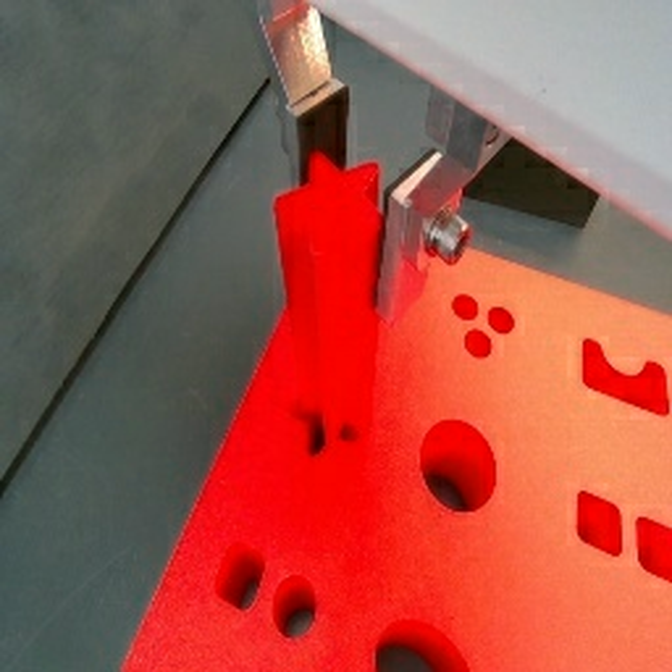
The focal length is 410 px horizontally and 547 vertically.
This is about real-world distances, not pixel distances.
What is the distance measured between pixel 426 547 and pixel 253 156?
315 mm

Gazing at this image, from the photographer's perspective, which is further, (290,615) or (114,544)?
(114,544)

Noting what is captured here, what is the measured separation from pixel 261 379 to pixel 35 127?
216 millimetres

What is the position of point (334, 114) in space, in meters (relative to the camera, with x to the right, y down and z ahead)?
(0.002, -0.054, 0.132)

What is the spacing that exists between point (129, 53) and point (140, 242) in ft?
0.401

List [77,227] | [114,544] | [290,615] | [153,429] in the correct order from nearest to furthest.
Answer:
[290,615] < [114,544] < [153,429] < [77,227]

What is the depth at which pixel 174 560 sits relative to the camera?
0.574ft

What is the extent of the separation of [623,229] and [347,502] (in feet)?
1.018

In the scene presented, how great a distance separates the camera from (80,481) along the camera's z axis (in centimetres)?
24.4

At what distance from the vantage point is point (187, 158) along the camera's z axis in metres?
0.361

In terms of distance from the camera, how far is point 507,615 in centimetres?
16.4

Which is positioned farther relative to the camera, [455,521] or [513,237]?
[513,237]

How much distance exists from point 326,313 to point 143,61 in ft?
1.023

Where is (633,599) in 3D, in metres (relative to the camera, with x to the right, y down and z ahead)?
(0.124, 0.080, 0.166)

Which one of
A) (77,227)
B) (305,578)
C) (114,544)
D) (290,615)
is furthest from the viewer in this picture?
(77,227)

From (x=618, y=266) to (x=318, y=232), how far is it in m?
0.308

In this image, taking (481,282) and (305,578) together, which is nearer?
(305,578)

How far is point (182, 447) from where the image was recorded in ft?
0.832

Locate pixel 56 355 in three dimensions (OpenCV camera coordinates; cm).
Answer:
(-17.9, 0.8, 26.8)

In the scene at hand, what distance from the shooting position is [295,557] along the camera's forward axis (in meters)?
0.175

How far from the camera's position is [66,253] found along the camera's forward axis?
0.281 metres

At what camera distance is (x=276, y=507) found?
0.185 metres

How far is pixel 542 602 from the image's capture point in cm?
16.6
